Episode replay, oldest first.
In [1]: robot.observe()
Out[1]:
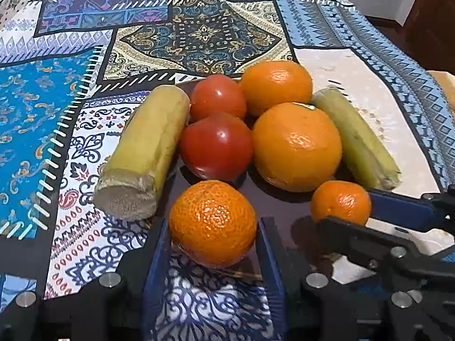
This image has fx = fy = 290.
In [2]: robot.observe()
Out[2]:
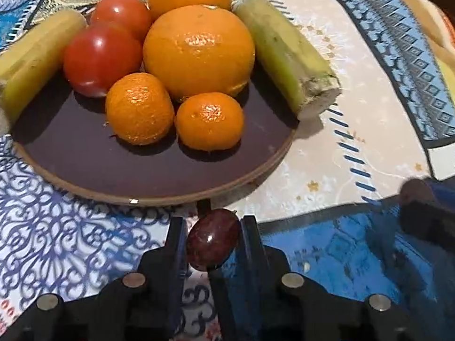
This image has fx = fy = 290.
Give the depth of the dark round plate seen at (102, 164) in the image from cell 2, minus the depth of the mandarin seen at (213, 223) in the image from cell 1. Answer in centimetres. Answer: 3.5 centimetres
